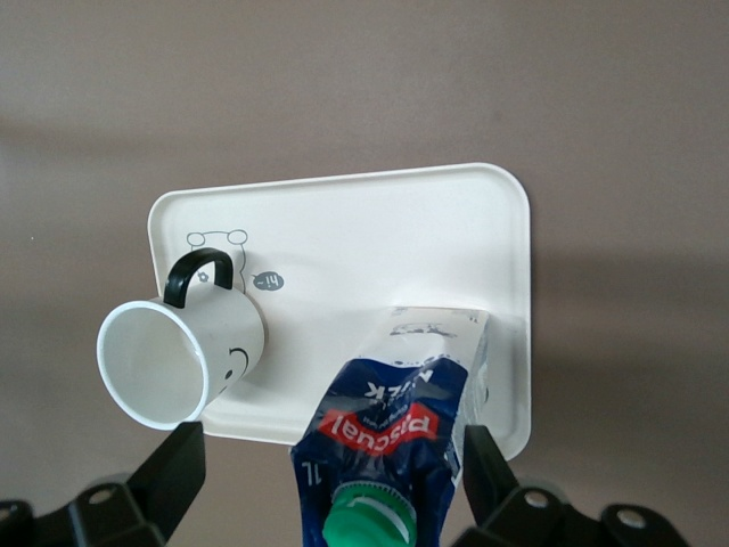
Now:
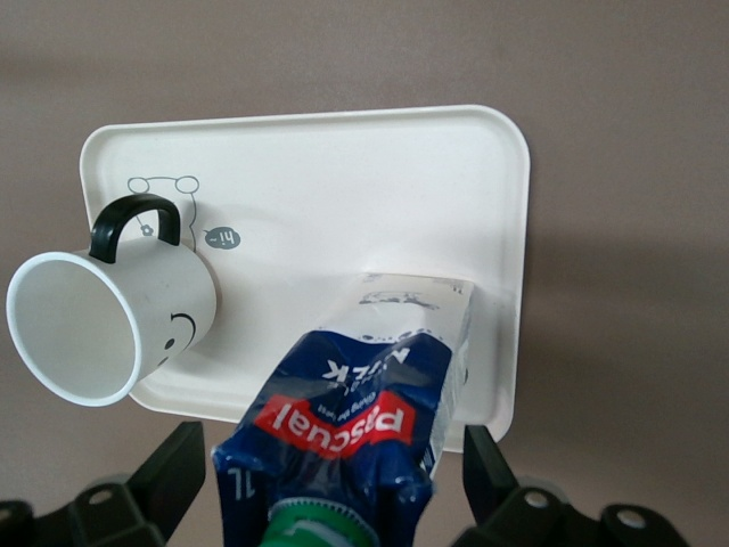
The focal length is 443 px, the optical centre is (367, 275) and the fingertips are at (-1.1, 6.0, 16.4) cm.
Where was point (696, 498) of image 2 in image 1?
[704, 501]
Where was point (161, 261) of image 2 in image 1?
[219, 304]
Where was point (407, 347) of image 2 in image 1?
[430, 369]
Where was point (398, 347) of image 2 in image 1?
[423, 369]
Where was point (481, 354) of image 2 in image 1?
[499, 375]
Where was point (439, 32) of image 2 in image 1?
[446, 103]
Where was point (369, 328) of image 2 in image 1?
[400, 355]
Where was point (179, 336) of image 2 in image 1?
[236, 368]
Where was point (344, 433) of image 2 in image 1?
[384, 437]
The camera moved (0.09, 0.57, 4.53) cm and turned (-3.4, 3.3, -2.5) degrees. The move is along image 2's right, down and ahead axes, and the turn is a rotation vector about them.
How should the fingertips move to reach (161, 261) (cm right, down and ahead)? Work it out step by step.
In image 1: (219, 304)
Lens distortion: small
Without the rotation = (219, 304) rotated by (3.4, -3.3, 2.5) degrees = (190, 271)
Disparity in x = 190 - 161 = 29 px
Pixels from centre = 190 - 367 = -177 px
Depth = (focal length * move right - pixels from centre * move ahead) / disparity = (443 * 0.09 - (-177) * 4.53) / 29 = (39.87 - (-801.81)) / 29 = 841.68 / 29 = 29.0 cm
Right of the camera = (x - centre x) * depth / focal length = (161 - 367) * 29.0 / 443 = -13.5 cm
Down from the camera = (y - centre y) * depth / focal length = (261 - 275) * 29.0 / 443 = -0.9 cm
Offset = (right, down, depth) - fingertips = (-13.5, -0.9, 29.0) - (-1.1, 6.0, 16.4) = (-12.4, -6.9, 12.6) cm
Between the fingers? no
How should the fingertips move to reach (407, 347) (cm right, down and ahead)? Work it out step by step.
In image 1: (430, 369)
Lens distortion: small
Without the rotation = (430, 369) rotated by (3.4, -3.3, 2.5) degrees = (400, 343)
Disparity in x = 400 - 407 = -7 px, too small to triangulate
Estimated depth ~ 16.8 cm
Right of the camera = (x - centre x) * depth / focal length = (407 - 367) * 16.8 / 443 = 1.5 cm
Down from the camera = (y - centre y) * depth / focal length = (347 - 275) * 16.8 / 443 = 2.7 cm
Offset = (right, down, depth) - fingertips = (1.5, 2.7, 16.8) - (-1.1, 6.0, 16.4) = (2.6, -3.3, 0.4) cm
Between the fingers? no
